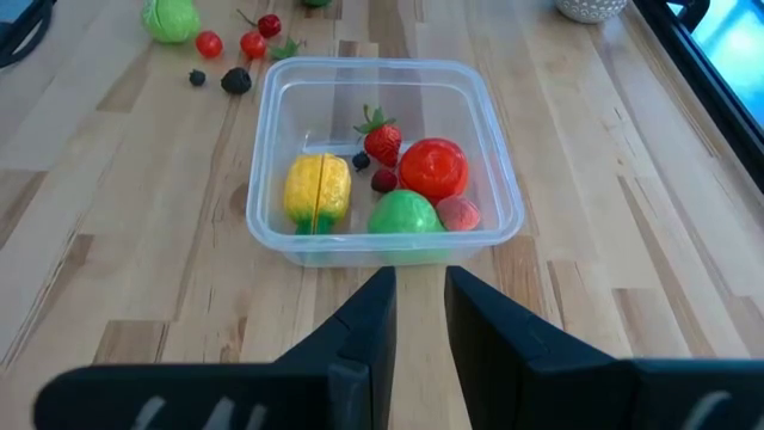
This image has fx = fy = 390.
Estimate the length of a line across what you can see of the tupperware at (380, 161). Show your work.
Physical size ≈ 16.6 cm
Edge pixels: (253, 161), (510, 161)
Apparent size = 510 − 253 = 257 px
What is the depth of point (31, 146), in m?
0.300
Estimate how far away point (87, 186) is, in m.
0.286
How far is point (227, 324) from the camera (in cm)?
24.5
